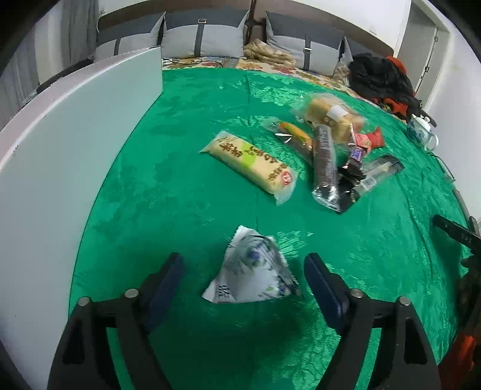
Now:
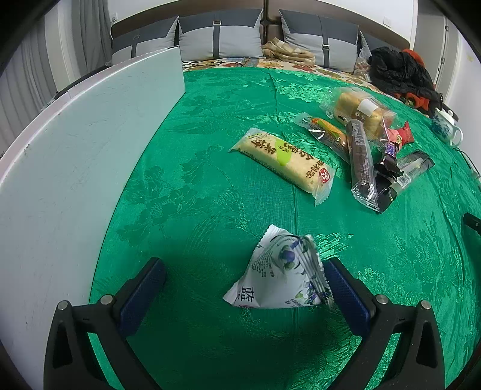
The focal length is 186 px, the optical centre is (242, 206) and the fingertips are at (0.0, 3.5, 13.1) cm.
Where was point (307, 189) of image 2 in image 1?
[270, 190]
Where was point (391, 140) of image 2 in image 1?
[359, 144]
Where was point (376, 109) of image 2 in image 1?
[345, 114]
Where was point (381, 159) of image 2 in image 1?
[346, 162]
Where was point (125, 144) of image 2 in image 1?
[103, 144]
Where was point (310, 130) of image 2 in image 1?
[277, 134]
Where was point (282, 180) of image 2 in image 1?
[246, 181]
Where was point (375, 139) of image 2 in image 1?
[342, 143]
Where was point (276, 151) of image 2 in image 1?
[242, 155]
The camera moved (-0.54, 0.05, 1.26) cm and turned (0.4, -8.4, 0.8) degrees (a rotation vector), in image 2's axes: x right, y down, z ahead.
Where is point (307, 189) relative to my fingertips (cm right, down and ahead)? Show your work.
Match in image 1: (270, 190)
Lens distortion: small
Corrected for the turn = (270, 190) rotated by (-0.4, 8.4, -0.8) degrees = (298, 190)
Disparity in x = 298 − 307 = -9 px, too small to triangulate
Depth by eye ≈ 13.8 cm
Right of the camera ≈ 5.1 cm
Down from the camera ≈ -1.3 cm
From the fingertips = (right, down, depth) − fingertips = (5.1, -1.3, 13.8) − (0.0, 3.5, 13.1) = (5.1, -4.8, 0.7) cm
Between the fingers? no
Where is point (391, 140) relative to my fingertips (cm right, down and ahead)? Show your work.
Match in image 1: (359, 144)
Lens distortion: too large to triangulate
Depth by eye ≈ 18.4 cm
Right of the camera ≈ 20.9 cm
Down from the camera ≈ -9.2 cm
From the fingertips = (right, down, depth) − fingertips = (20.9, -9.2, 18.4) − (0.0, 3.5, 13.1) = (20.9, -12.7, 5.3) cm
Between the fingers? no
